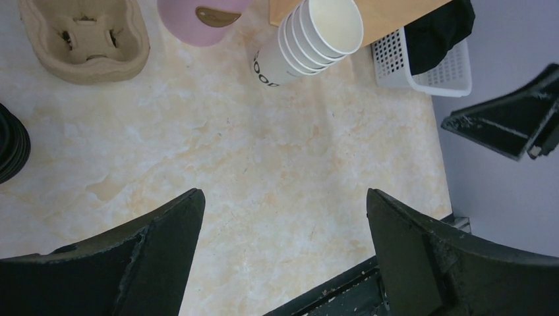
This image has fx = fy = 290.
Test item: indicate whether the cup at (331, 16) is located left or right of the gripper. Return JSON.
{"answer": "right"}
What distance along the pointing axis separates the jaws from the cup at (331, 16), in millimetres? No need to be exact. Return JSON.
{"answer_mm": 291}
